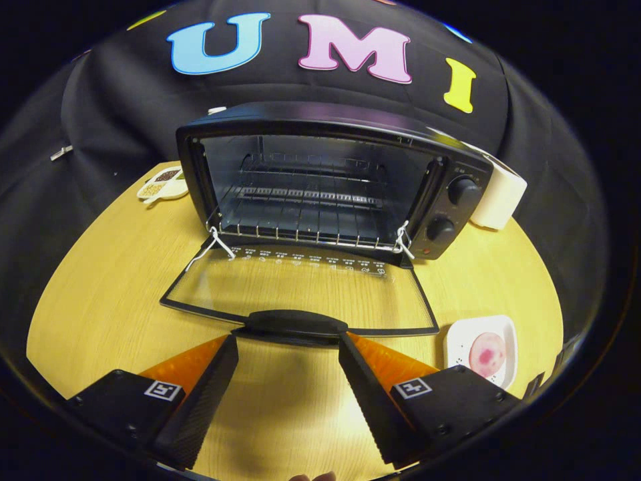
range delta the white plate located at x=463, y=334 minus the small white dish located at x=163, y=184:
-15.9 centimeters
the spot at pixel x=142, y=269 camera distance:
24.3 centimeters
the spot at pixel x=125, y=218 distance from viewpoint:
32.4 centimeters
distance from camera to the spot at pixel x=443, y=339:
21.9 centimeters
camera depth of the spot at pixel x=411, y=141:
17.4 centimeters
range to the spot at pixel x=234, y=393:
15.5 centimeters
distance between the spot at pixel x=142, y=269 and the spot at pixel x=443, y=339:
43.3 centimeters
